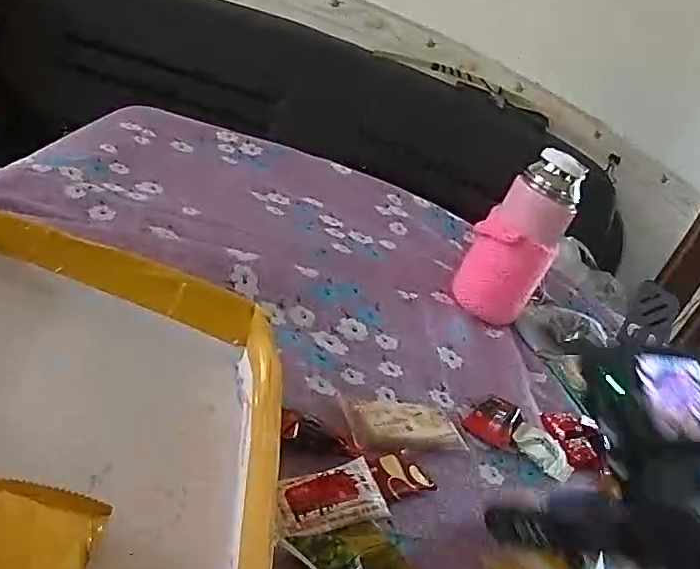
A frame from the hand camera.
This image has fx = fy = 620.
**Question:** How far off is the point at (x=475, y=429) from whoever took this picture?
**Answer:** 1.4 feet

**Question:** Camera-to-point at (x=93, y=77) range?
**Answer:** 4.8 feet

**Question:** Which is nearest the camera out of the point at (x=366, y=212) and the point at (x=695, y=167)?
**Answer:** the point at (x=366, y=212)

